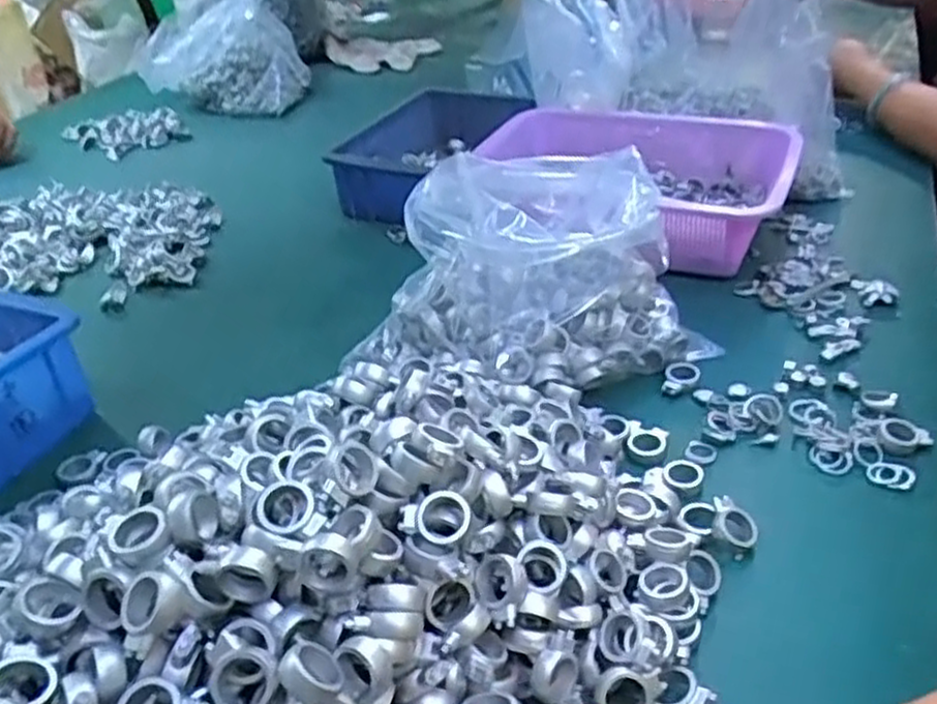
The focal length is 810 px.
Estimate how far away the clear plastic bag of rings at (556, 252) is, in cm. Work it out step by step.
Endpoints: (343, 362), (720, 347)
Actual size: about 27.8 cm
Apparent size = sqrt((720 - 343)^2 + (362 - 347)^2) = 377 px
Distance from the camera = focal length * actual size / apparent size = 810 * 27.8 / 377 = 59.7 cm
